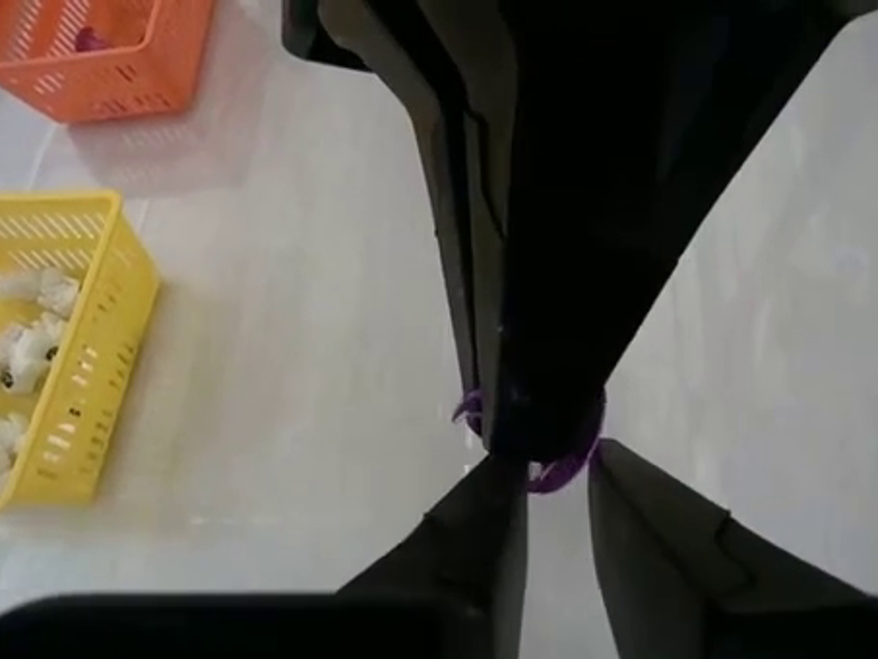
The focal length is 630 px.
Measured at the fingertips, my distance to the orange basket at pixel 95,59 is 0.38m.
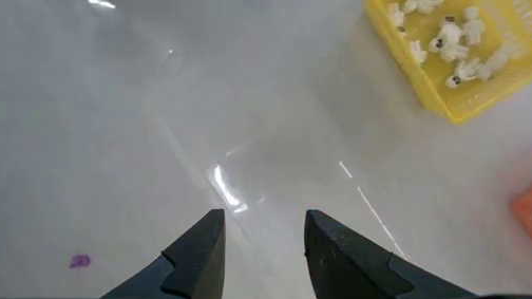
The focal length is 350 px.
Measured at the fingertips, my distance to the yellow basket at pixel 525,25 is 0.34m.
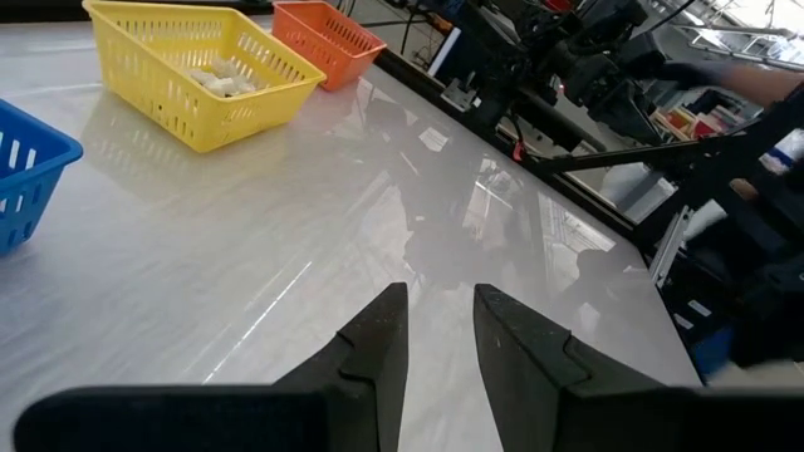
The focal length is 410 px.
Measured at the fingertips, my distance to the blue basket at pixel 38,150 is 0.19m.
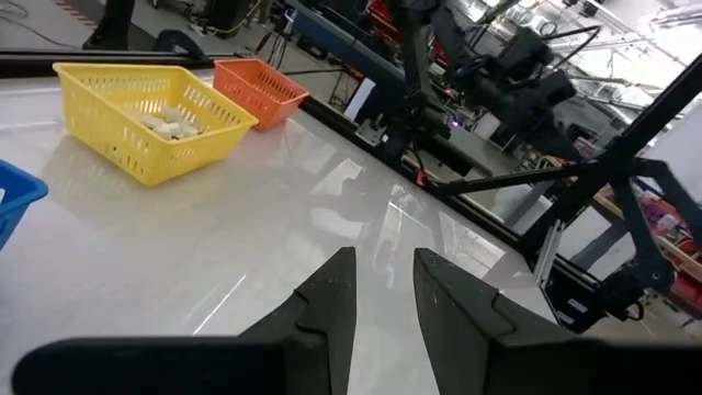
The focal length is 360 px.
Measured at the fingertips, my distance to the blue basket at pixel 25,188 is 0.19m.
